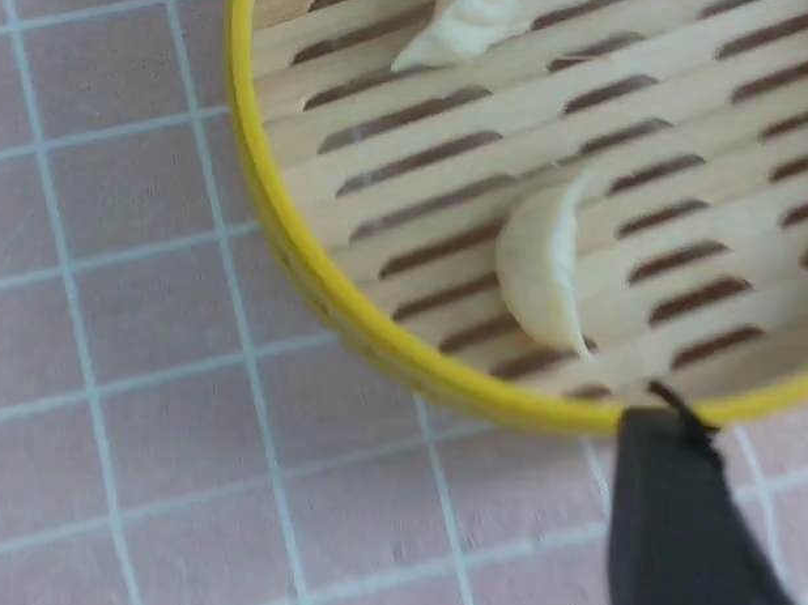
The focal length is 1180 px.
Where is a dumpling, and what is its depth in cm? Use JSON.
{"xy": [539, 233], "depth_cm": 32.4}
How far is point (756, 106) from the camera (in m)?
0.351
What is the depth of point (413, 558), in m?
0.355
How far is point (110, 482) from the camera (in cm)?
35.3
